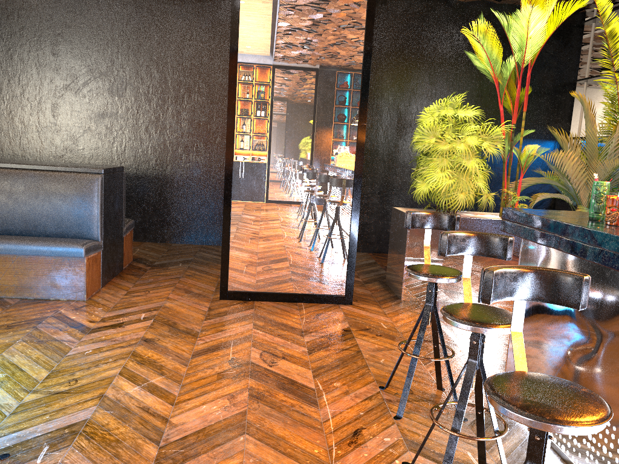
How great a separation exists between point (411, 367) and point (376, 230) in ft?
16.2

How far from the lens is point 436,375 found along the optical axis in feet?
10.8

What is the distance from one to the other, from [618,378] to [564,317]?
0.47 metres

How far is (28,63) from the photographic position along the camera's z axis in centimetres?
712

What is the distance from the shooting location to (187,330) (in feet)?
13.5

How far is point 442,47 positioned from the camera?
24.7ft

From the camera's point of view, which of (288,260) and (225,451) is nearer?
(225,451)

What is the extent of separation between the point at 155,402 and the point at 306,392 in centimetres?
87

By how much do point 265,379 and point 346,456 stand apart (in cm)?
93

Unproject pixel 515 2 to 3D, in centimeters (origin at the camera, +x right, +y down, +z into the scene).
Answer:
(287, -319, 745)

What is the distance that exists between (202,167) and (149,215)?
102 centimetres

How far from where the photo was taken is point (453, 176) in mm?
5161

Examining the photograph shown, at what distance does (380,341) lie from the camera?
4148mm

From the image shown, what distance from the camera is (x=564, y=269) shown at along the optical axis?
2.71 metres

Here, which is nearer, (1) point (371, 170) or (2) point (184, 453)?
(2) point (184, 453)

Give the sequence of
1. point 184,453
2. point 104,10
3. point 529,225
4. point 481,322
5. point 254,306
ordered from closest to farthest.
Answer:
point 481,322 < point 184,453 < point 529,225 < point 254,306 < point 104,10

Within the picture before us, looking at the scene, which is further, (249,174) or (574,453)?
(249,174)

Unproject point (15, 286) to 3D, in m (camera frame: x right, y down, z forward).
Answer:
(-2.53, 0.47, 4.62)

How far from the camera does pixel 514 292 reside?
1.65 m

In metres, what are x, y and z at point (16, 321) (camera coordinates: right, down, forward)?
(-2.23, 0.68, 4.08)

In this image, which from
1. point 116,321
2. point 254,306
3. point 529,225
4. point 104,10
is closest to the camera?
point 529,225

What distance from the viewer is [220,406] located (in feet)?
9.69

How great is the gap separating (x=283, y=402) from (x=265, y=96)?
279 cm
